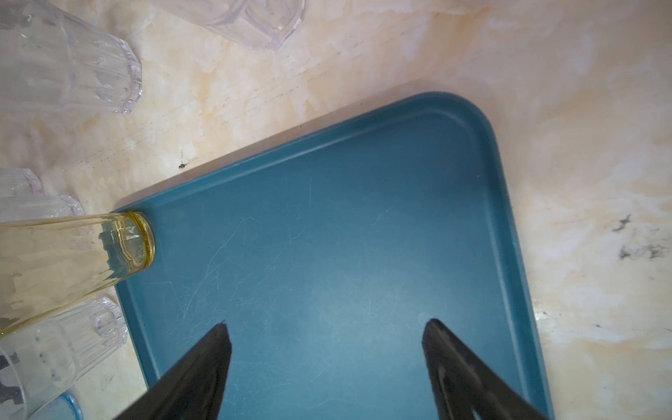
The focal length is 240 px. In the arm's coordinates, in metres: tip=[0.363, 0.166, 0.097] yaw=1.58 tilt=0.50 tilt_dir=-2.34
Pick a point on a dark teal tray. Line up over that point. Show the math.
Dark teal tray: pixel (346, 237)
Going straight down, the gripper lands at: (371, 263)
Gap right in the image ~ -0.019 m
Gap up in the image ~ 0.016 m
Image right, in the arm's axes = (cos(yaw), sin(yaw)) = (cos(1.58), sin(1.58)) = (-0.009, 1.000)
Image up, in the arm's axes = (-sin(yaw), cos(yaw)) = (-1.000, -0.009)
Move = gap right * image right + gap up * image up = -0.019 * (-0.009, 1.000) + 0.016 * (-1.000, -0.009) = (-0.016, -0.019) m
Target = tip + move = (0.363, 0.166) + (-0.016, -0.019) = (0.347, 0.147) m
Length of the move = sqrt((-0.016)**2 + (-0.019)**2) = 0.025 m
Lined up already (within 0.02 m)? 0.025 >= 0.02, so no
